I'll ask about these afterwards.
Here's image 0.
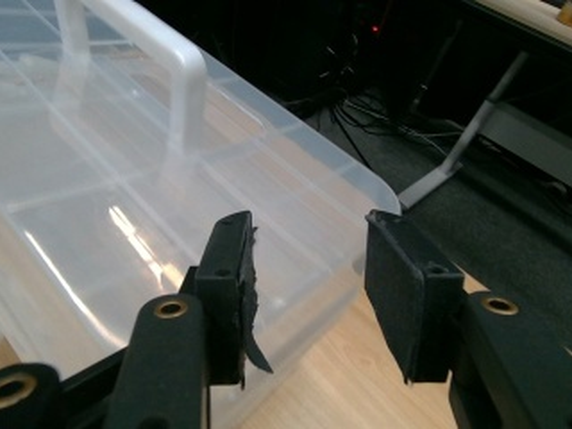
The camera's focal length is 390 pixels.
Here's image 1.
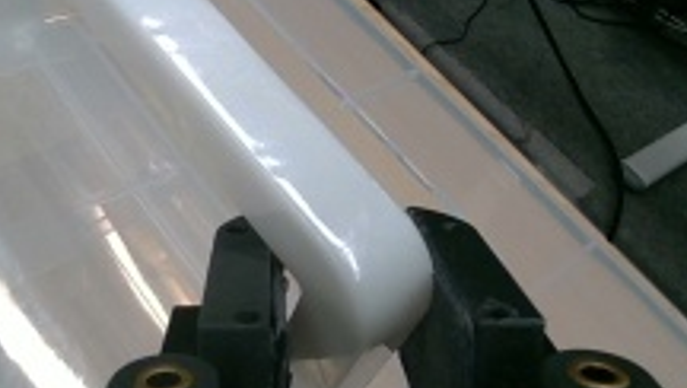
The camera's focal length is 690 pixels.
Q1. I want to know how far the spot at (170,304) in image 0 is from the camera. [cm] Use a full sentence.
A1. Seen from the camera, the spot at (170,304) in image 0 lies at a depth of 7 cm.

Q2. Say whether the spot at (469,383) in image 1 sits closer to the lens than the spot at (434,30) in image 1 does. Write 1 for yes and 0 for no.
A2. 1

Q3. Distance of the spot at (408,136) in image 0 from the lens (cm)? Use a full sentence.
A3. From where the picture was taken, the spot at (408,136) in image 0 is about 185 cm away.

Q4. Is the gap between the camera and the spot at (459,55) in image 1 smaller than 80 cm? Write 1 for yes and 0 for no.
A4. 0

